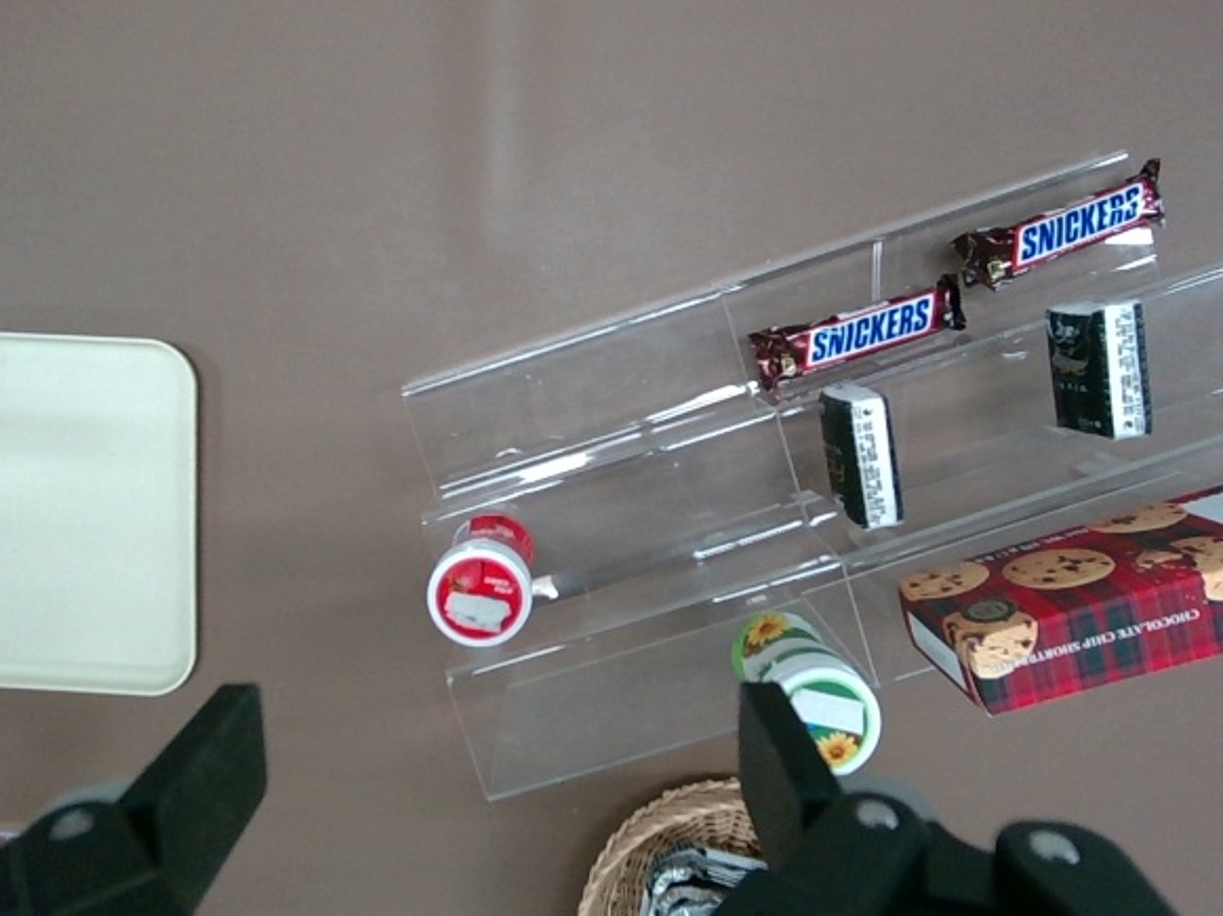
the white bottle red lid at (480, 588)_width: 0.052 m
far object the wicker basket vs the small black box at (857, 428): the wicker basket
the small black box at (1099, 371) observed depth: 0.429 m
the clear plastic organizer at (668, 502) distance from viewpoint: 0.587 m
